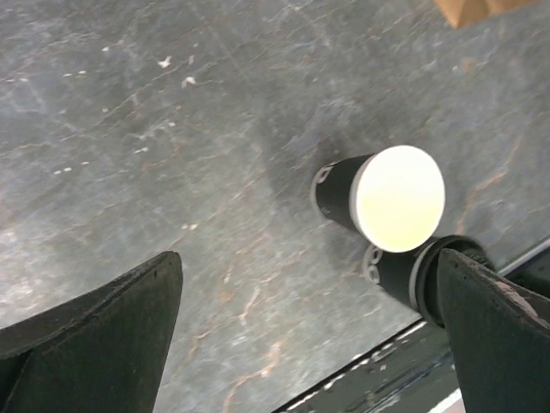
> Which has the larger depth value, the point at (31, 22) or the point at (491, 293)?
the point at (31, 22)
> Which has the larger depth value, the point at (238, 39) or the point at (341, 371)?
the point at (341, 371)
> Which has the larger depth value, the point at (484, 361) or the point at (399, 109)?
the point at (399, 109)
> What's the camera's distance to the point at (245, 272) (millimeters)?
430 millimetres
